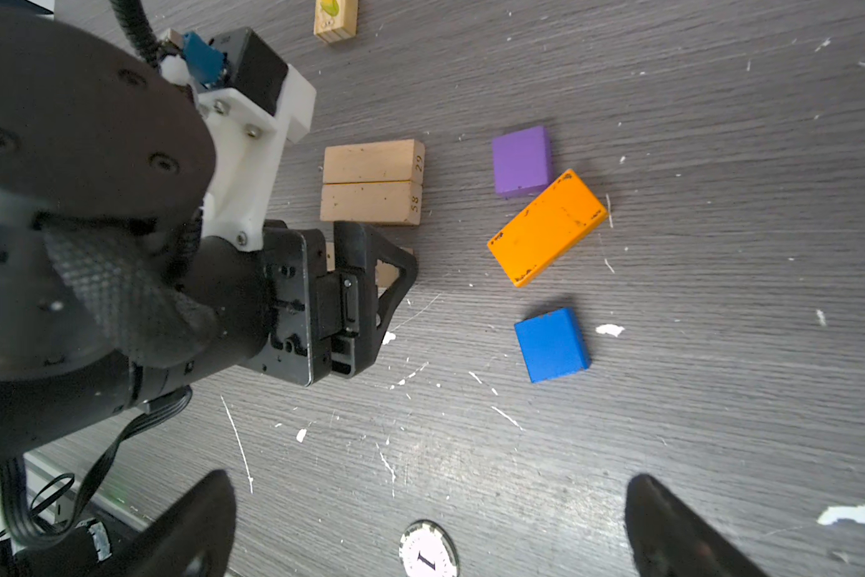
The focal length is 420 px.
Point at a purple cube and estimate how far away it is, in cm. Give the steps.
Pixel: (522, 160)
Edges: (518, 131), (525, 191)
Apparent span = √((525 - 518)² + (191 - 131)²) = 60 px
True span ≈ 3.2 cm
Distance = focal length · true span / apparent span = 420 · 3.2 / 60 = 22.4 cm
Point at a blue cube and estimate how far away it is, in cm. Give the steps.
Pixel: (552, 344)
Edges: (523, 355), (582, 336)
Apparent span = √((582 - 523)² + (355 - 336)²) = 62 px
True span ≈ 3.1 cm
Distance = focal length · true span / apparent span = 420 · 3.1 / 62 = 21.0 cm
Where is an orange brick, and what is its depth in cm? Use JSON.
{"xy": [549, 227], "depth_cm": 21.7}
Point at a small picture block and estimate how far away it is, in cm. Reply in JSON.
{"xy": [337, 13], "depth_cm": 30.1}
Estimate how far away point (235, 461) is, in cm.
34.7
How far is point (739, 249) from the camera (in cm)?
18.9
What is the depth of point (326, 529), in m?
0.29
